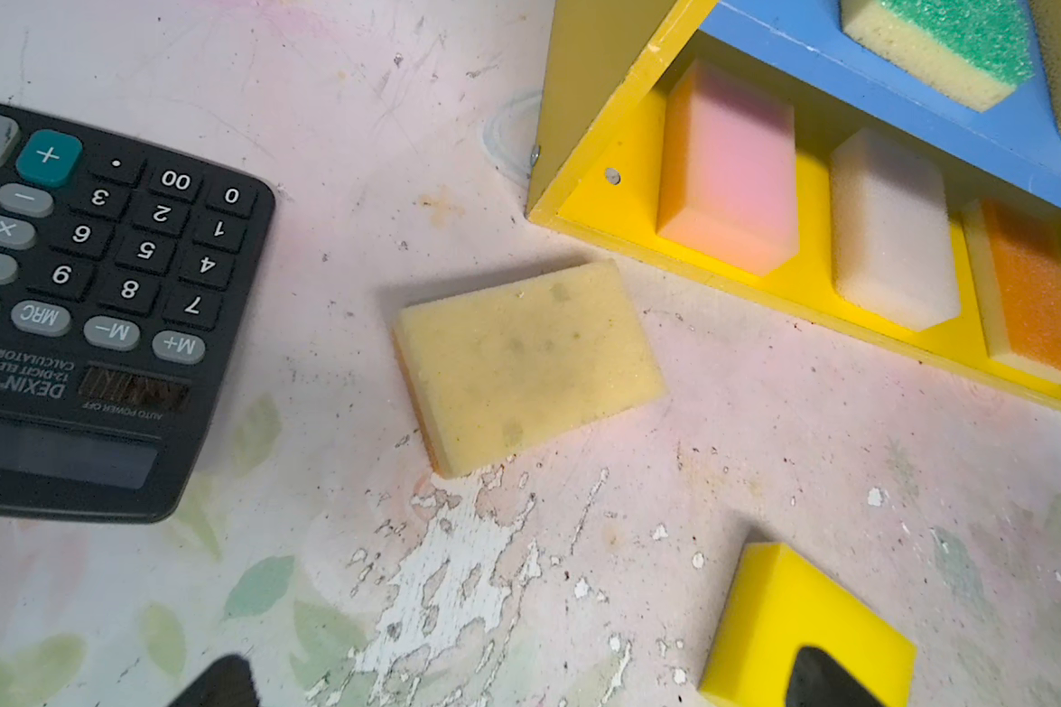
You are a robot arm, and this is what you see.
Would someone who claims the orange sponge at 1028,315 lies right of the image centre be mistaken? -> no
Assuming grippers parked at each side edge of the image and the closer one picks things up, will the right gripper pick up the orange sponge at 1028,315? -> yes
